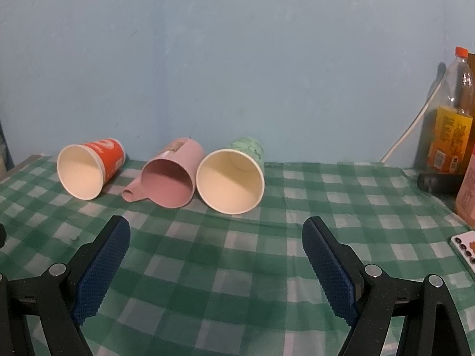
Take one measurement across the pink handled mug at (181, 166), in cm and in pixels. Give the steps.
Physical size ≈ 10.8 cm
Edge pixels: (151, 200), (200, 146)
Size in pixels = sqrt((200 - 151)^2 + (200 - 146)^2) = 73 px
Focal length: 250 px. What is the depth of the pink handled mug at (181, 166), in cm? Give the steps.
Distance from the camera = focal length * physical size / size in pixels = 250 * 10.8 / 73 = 37.0 cm
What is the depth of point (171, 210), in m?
0.32
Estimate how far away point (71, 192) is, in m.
0.34
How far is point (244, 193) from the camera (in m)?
0.35
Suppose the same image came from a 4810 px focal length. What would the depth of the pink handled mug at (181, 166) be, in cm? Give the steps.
Distance from the camera = focal length * physical size / size in pixels = 4810 * 10.8 / 73 = 711.6 cm
